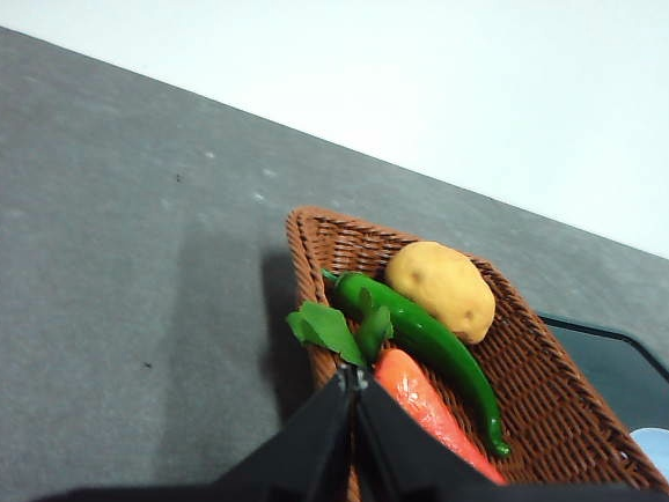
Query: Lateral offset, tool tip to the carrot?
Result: right by 23 mm
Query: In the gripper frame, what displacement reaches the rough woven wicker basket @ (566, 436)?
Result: right by 132 mm, down by 134 mm and forward by 156 mm
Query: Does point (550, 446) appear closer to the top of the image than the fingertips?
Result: no
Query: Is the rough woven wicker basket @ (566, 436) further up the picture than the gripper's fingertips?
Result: no
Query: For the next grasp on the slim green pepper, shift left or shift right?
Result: right
